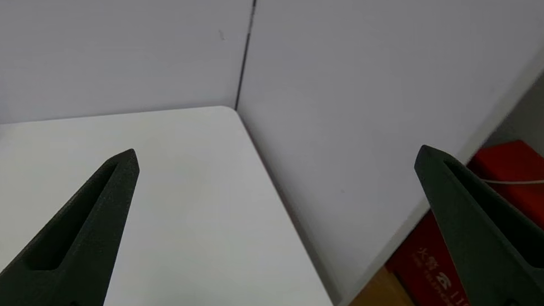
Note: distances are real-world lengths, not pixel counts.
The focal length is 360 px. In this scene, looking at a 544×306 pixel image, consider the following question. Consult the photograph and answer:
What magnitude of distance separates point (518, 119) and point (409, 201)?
887 millimetres

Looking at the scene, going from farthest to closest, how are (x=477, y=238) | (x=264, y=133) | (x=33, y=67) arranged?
(x=264, y=133)
(x=33, y=67)
(x=477, y=238)

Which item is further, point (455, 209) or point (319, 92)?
point (319, 92)

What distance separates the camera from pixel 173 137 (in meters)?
0.601

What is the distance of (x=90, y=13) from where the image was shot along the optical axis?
19.38 inches

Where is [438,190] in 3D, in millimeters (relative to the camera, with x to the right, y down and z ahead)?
(51, 12, 113)

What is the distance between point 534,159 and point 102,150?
105.5 centimetres

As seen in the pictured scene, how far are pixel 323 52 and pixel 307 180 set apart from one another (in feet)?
0.595

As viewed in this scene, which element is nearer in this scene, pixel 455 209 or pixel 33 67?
pixel 455 209

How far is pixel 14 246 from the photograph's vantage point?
0.410 meters

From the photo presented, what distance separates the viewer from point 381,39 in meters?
0.370

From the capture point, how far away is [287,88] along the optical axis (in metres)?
0.540

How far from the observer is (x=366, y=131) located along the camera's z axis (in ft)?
1.341

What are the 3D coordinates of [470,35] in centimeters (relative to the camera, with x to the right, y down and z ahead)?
(15.1, -8.9, 29.2)

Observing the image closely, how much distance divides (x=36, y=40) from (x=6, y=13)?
4.5 centimetres

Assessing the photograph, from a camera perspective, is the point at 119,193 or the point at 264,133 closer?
the point at 119,193

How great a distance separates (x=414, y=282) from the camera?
1.248 metres

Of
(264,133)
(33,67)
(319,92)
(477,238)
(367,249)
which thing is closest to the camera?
(477,238)

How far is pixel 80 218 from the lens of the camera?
9.0 cm

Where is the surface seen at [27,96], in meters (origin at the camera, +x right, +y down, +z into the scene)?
(-0.372, -0.087, 0.533)

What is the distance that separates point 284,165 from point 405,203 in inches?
9.54

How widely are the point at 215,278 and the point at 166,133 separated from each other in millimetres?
274

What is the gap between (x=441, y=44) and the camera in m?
0.315
